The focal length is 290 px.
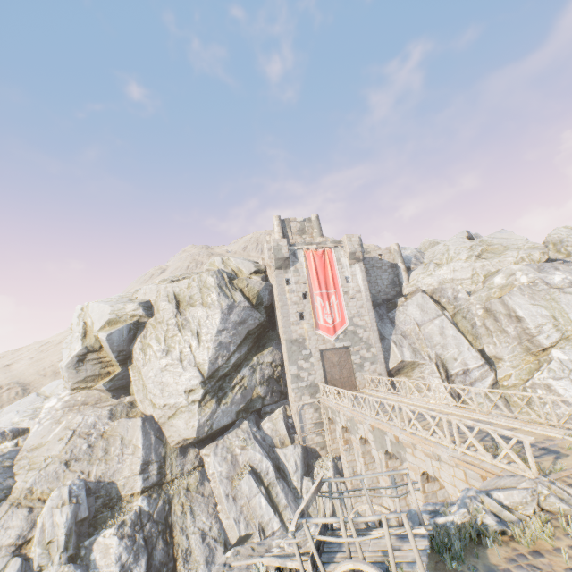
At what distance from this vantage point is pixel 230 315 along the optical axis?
82.7 ft

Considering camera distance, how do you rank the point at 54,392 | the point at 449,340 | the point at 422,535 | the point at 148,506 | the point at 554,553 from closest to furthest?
1. the point at 422,535
2. the point at 554,553
3. the point at 148,506
4. the point at 449,340
5. the point at 54,392

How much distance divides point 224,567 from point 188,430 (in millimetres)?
17633

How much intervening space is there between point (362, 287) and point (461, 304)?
10.2 m

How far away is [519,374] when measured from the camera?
22969 mm

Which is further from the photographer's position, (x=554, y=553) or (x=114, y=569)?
(x=114, y=569)

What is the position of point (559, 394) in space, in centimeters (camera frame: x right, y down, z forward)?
(1935, 769, 2027)

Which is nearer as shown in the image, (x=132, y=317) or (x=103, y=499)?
(x=103, y=499)

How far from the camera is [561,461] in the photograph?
27.5ft

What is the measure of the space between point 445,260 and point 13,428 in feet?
140

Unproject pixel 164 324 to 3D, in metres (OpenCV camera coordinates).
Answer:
(-10.94, 3.49, 25.64)

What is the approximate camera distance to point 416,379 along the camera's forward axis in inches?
1031

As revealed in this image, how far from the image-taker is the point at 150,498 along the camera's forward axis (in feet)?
61.4

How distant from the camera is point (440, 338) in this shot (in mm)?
27031

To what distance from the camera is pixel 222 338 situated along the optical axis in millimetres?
24141

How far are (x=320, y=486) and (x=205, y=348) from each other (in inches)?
753

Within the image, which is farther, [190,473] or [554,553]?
[190,473]

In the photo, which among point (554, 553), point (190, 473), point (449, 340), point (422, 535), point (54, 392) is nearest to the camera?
point (422, 535)

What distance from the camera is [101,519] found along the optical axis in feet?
57.6

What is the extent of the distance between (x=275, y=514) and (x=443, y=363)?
18.4 m

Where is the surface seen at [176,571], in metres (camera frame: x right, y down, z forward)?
(-6.37, 16.61, 16.64)

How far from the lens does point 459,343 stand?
2616 cm

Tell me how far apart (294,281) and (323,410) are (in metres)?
11.5
